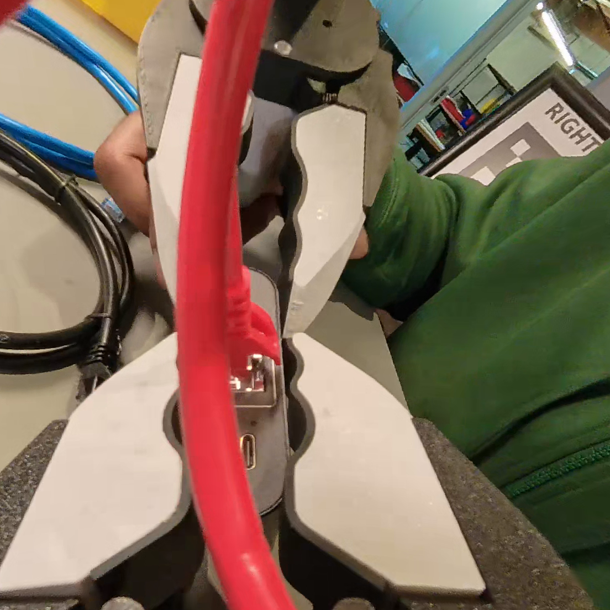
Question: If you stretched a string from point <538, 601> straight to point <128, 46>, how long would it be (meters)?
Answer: 0.441

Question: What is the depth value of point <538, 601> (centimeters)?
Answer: 6.1

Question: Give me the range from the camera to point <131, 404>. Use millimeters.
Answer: 90

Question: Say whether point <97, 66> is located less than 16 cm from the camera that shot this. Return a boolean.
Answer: false

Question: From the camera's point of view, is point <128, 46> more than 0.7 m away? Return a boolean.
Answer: false

